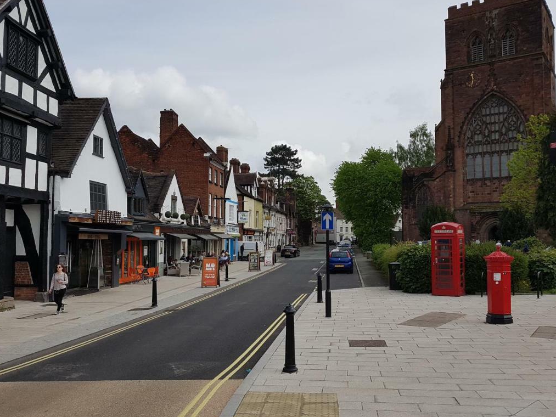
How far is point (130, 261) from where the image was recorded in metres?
26.9

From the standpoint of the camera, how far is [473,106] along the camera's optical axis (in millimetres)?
50249

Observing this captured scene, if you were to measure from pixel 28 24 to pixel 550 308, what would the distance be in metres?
20.0

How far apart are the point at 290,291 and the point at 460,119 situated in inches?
1453

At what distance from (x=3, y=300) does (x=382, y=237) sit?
5012cm

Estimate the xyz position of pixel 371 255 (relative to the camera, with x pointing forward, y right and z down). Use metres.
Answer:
(53.04, 10.28, 5.17)

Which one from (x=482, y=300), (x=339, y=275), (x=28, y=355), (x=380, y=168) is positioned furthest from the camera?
(x=380, y=168)

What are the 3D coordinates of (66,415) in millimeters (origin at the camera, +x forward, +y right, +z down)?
(6239, -2730, 2670)

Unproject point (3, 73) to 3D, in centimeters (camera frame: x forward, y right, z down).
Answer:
(1602, -914, -451)

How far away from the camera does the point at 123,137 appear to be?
4289cm

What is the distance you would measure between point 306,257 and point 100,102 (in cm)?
3940

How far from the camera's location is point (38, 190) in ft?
60.1

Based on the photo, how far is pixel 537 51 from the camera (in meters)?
47.6

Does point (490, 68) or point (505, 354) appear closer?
point (505, 354)

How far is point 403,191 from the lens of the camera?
60587 millimetres

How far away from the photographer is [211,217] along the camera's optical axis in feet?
141

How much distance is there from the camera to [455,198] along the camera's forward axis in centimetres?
4971

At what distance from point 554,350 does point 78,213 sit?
59.5 ft

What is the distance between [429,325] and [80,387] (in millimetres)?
8295

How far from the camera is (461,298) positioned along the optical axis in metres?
17.5

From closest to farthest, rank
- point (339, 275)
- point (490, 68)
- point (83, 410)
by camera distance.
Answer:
point (83, 410) < point (339, 275) < point (490, 68)

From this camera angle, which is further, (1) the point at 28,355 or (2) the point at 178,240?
(2) the point at 178,240

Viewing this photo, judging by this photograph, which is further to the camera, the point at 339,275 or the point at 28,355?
the point at 339,275
